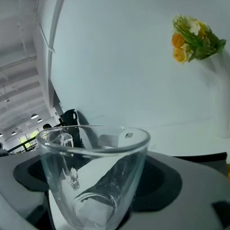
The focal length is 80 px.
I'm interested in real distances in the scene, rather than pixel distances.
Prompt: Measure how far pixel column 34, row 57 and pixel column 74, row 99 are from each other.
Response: 2.31m

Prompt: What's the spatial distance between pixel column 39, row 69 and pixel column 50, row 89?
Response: 0.99m

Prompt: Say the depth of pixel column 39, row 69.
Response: 1.86m

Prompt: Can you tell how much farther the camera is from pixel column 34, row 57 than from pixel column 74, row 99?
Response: 0.40m

